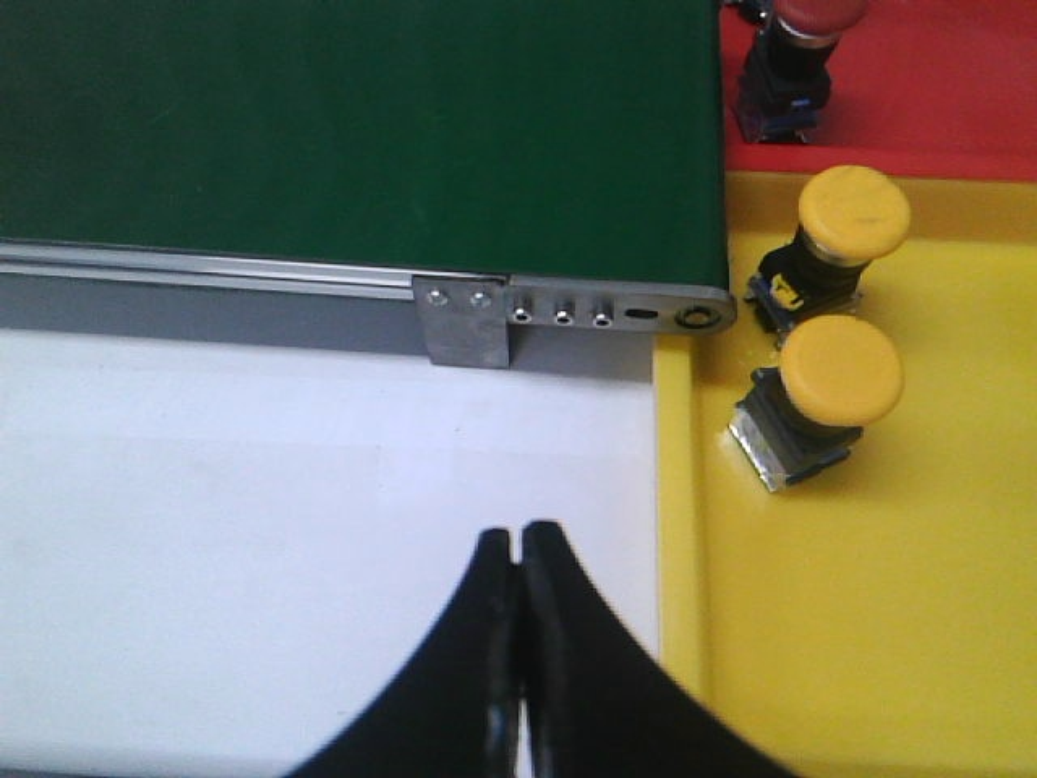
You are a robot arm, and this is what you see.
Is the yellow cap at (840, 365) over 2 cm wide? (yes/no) yes
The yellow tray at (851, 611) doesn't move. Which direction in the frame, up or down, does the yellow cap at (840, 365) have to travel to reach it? down
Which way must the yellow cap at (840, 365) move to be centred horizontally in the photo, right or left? left
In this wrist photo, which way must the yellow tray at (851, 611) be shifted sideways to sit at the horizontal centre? left
